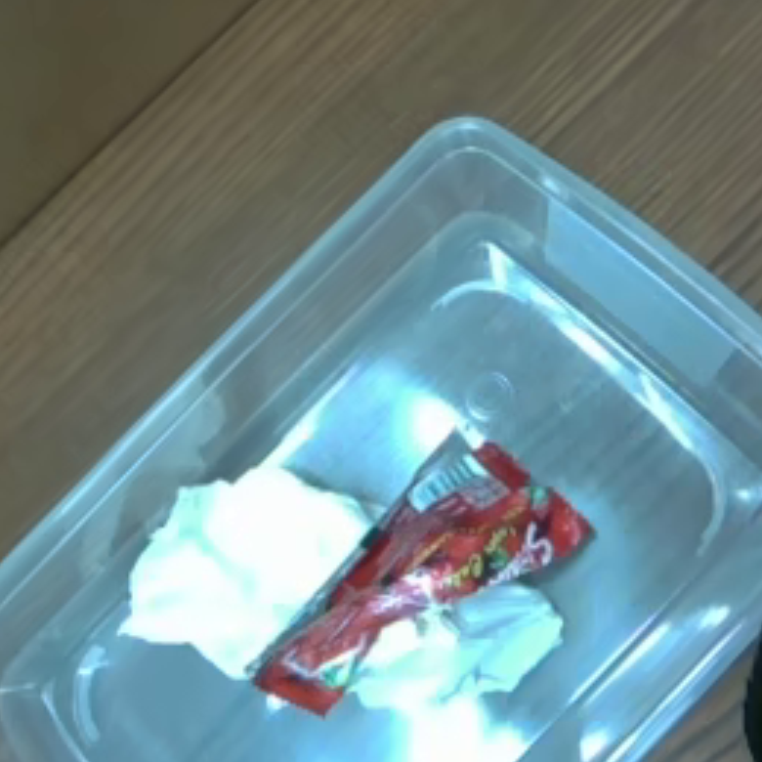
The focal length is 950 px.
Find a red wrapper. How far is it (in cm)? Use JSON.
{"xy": [476, 529], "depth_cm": 36.2}
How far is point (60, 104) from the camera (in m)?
0.463
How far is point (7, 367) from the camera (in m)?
0.490
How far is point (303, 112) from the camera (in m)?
0.487
